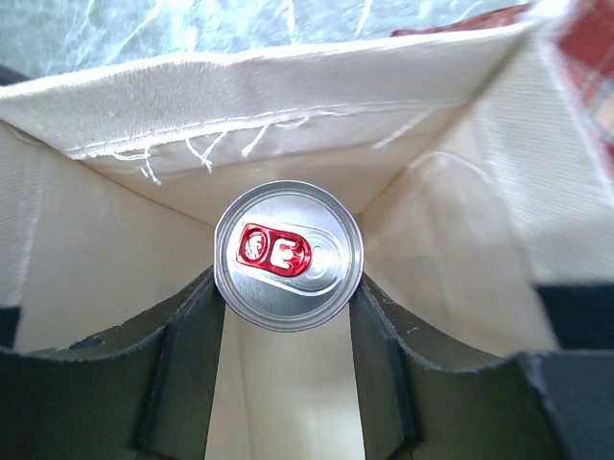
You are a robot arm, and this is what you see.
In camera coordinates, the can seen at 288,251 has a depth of 12.6 cm.
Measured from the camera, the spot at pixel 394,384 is 6.7 cm away.
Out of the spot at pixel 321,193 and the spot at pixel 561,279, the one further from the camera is the spot at pixel 321,193.
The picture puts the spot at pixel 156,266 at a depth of 17.6 cm.
